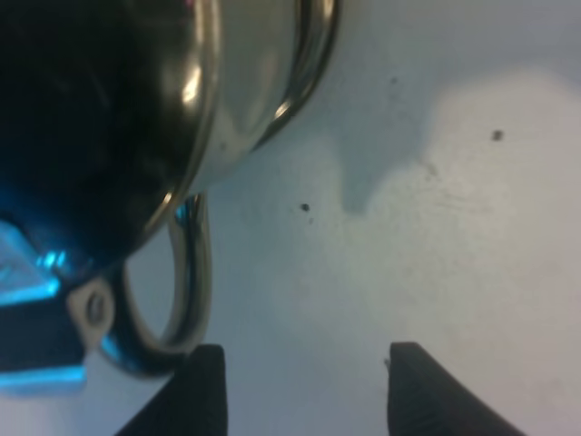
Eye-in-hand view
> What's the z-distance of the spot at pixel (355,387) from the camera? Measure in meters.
0.20 m.
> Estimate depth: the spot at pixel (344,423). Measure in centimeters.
21 cm.
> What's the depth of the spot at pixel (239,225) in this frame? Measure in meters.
0.18 m.
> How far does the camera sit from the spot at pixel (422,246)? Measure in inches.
7 in.
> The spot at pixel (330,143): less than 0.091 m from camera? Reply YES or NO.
NO.
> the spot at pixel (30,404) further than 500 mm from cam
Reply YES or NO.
NO.
